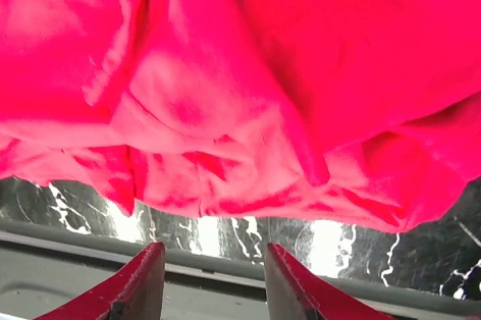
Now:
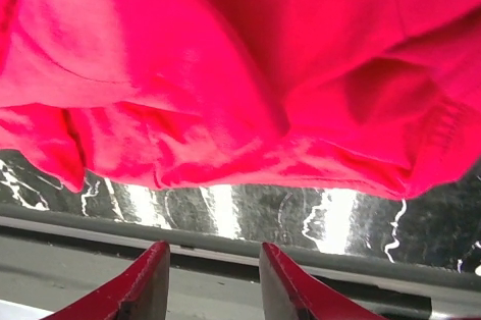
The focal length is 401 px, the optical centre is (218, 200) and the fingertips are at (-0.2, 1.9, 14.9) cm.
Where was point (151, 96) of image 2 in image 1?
[218, 147]
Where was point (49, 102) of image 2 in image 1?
[143, 147]
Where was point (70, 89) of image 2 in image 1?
[168, 140]
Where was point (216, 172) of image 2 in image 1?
[249, 206]
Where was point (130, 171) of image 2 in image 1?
[177, 202]
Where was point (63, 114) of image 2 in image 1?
[127, 154]
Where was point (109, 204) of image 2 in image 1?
[147, 230]
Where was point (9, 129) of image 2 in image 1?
[83, 164]
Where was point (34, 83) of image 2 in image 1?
[138, 133]
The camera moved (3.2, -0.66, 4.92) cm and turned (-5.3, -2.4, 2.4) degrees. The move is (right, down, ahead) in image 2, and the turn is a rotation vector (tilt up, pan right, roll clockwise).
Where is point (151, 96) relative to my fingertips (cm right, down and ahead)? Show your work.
Same point in image 1: (218, 147)
Lens distortion: small
Without the rotation = (218, 147) rotated by (5.3, 2.4, -2.4) degrees = (232, 108)
Shift in x = 232 - 151 = 81 px
Pixels from centre = 232 - 218 = 14 px
Depth = (focal length · move right - pixels from centre · move ahead) / shift = (401 · 3.2 - 14 · 4.92) / 81 = (1283.2 - 68.88) / 81 = 1214.32 / 81 = 15.0 cm
Right of the camera = (x - centre x) · depth / focal length = (151 - 218) · 15.0 / 401 = -2.5 cm
Down from the camera = (y - centre y) · depth / focal length = (96 - 200) · 15.0 / 401 = -3.9 cm
From the fingertips = (right, down, depth) - fingertips = (-2.5, -3.9, 15.0) - (-0.2, 1.9, 14.9) = (-2.3, -5.8, 0.1) cm
Between the fingers? no
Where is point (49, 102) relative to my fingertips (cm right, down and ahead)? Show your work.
Same point in image 1: (143, 147)
Lens distortion: small
Without the rotation = (143, 147) rotated by (5.3, 2.4, -2.4) degrees = (156, 112)
Shift in x = 156 - 49 = 107 px
Pixels from centre = 156 - 218 = -62 px
Depth = (focal length · move right - pixels from centre · move ahead) / shift = (401 · 3.2 - (-62) · 4.92) / 107 = (1283.2 - (-305.04)) / 107 = 1588.24 / 107 = 14.8 cm
Right of the camera = (x - centre x) · depth / focal length = (49 - 218) · 14.8 / 401 = -6.2 cm
Down from the camera = (y - centre y) · depth / focal length = (102 - 200) · 14.8 / 401 = -3.6 cm
From the fingertips = (right, down, depth) - fingertips = (-6.2, -3.6, 14.8) - (-0.2, 1.9, 14.9) = (-6.0, -5.5, -0.1) cm
Between the fingers? no
